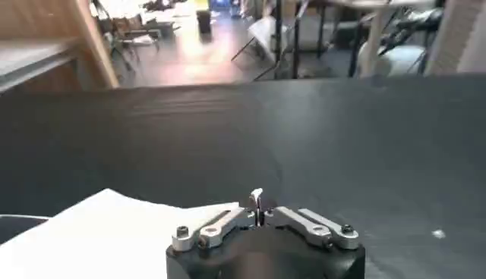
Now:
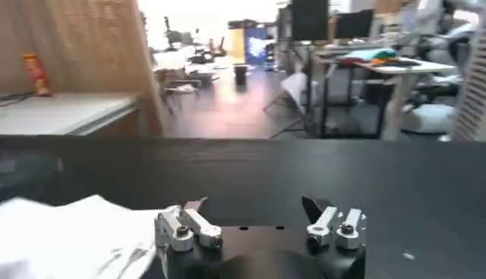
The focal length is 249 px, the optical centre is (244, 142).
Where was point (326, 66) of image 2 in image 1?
[297, 5]
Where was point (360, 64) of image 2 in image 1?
[332, 1]
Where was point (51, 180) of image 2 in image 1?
out of view
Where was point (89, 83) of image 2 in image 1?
[1, 28]
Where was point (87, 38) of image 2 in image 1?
out of view
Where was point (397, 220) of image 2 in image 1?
[419, 180]
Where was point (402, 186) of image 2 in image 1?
[414, 132]
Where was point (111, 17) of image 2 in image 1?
out of view
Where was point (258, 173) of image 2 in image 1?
[221, 128]
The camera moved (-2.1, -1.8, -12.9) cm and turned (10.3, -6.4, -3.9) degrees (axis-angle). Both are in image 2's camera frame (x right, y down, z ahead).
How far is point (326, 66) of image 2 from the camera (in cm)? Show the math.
Match in image 1: (297, 5)
Lens distortion: small
With the camera's turn undone = (297, 5) rotated by (-10.3, 6.4, 3.9) degrees = (329, 60)
Shift in y = 60 - 66 = -6 px, too small to triangulate
Depth by eye: about 206.1 cm
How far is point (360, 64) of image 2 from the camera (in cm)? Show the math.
Match in image 1: (332, 1)
Lens distortion: small
With the camera's turn undone = (332, 1) rotated by (-10.3, 6.4, 3.9) degrees = (364, 57)
Shift in y = 57 - 64 = -7 px, too small to triangulate
Depth by eye: about 166.7 cm
